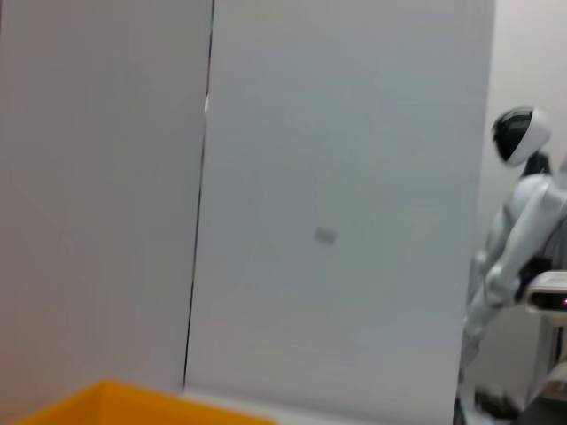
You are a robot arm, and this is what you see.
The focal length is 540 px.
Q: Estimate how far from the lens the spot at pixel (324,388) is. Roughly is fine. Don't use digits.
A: seven hundred eighty-two millimetres
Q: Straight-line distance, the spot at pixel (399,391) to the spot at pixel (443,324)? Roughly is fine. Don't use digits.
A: one hundred fourteen millimetres
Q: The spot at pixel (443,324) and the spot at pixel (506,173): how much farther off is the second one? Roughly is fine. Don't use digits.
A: one thousand five hundred fifty-five millimetres
